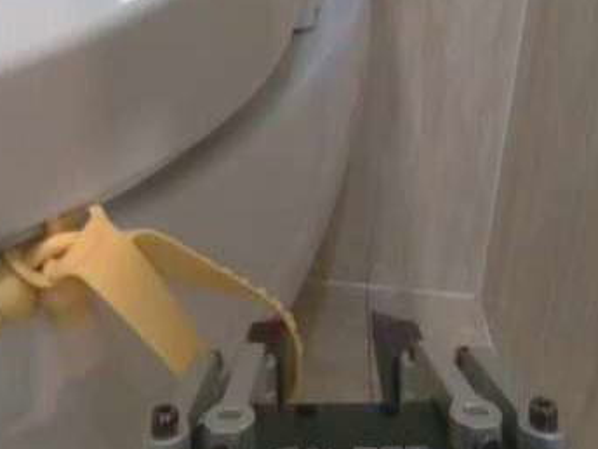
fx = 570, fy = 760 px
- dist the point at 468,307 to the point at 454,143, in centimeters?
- around 19.2 cm
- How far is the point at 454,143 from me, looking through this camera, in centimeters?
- around 78.4 cm
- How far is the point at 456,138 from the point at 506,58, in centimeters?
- around 10.5 cm
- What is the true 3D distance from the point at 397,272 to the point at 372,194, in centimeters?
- around 10.2 cm
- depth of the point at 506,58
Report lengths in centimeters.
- around 74.2 cm
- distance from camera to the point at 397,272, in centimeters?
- around 85.0 cm
